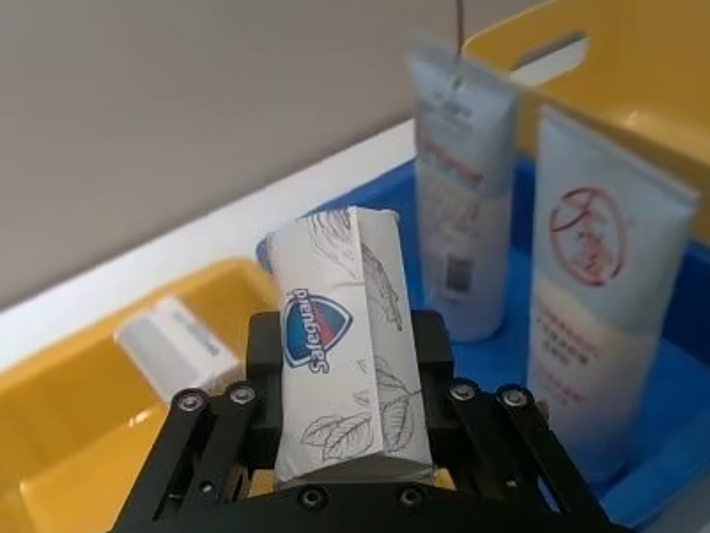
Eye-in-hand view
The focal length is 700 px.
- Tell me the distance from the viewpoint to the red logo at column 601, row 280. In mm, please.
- 266mm
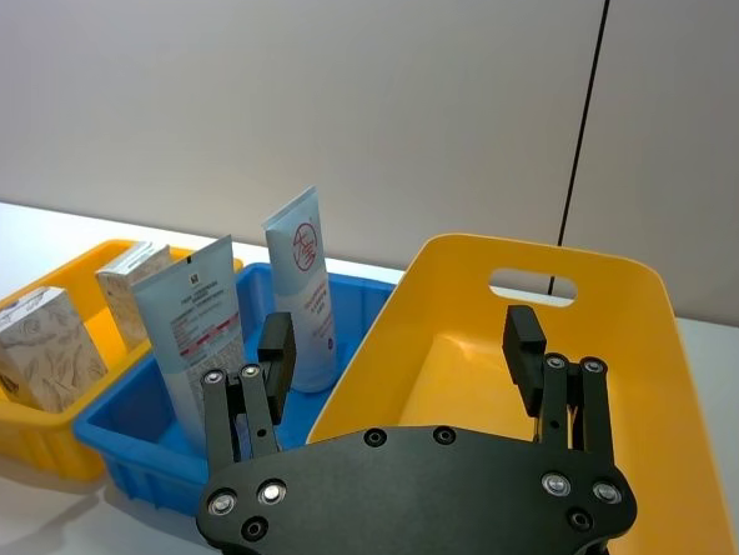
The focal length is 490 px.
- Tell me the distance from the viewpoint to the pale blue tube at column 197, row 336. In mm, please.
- 308mm
